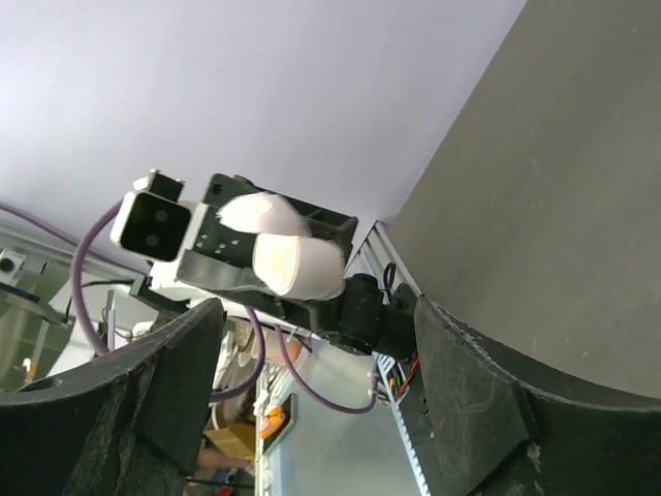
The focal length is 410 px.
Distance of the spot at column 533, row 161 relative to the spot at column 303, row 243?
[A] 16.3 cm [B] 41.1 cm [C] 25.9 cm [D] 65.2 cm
B
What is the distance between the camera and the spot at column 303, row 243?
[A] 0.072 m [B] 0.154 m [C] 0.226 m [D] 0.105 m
B
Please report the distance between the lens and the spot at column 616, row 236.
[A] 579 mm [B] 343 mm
B
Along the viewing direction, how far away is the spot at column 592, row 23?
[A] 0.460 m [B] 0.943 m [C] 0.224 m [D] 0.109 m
A
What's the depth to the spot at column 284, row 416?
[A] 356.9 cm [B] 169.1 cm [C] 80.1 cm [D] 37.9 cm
C
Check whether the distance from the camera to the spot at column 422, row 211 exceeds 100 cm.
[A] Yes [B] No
B
